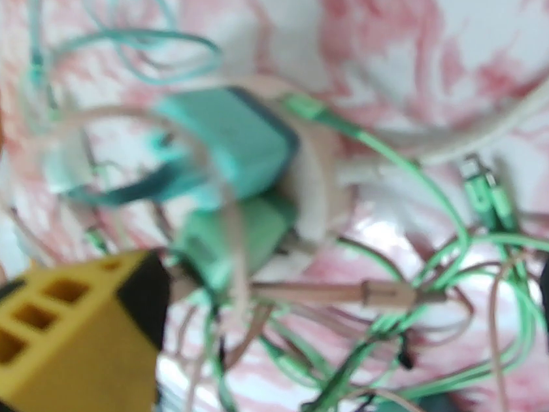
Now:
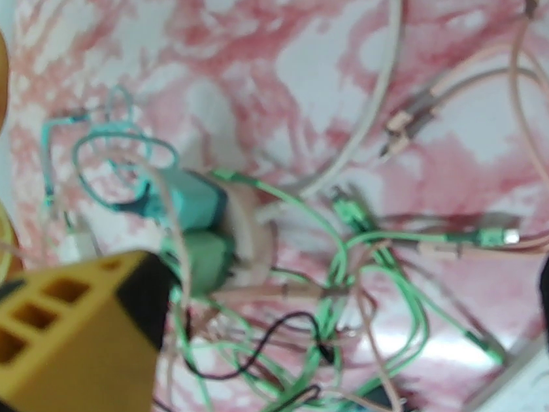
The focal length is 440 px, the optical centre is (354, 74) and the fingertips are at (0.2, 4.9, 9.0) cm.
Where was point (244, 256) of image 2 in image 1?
[309, 236]
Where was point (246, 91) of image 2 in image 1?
out of view
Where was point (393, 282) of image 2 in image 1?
[511, 296]
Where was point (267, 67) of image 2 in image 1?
out of view
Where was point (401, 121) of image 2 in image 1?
out of view
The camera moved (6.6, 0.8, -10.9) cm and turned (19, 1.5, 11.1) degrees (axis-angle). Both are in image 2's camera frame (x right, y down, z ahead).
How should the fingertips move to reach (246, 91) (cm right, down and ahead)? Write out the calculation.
Match in image 1: out of view, so can't triangulate
Estimated depth: about 29.6 cm
Right of the camera: about -7.5 cm
Down from the camera: about 1.1 cm
From the fingertips = (right, down, depth) - fingertips = (-7.5, 1.1, 29.6) - (0.2, 4.9, 9.0) = (-7.7, -3.8, 20.6) cm
Between the fingers? no
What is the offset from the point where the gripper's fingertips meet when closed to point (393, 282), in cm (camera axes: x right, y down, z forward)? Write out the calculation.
Match in image 1: (511, 296)
Lens distortion: too large to triangulate
Estimated depth: about 24.0 cm
Right of the camera: about 2.3 cm
Down from the camera: about 12.5 cm
From the fingertips = (right, down, depth) - fingertips = (2.3, 12.5, 24.0) - (0.2, 4.9, 9.0) = (2.1, 7.6, 15.0) cm
Between the fingers? no
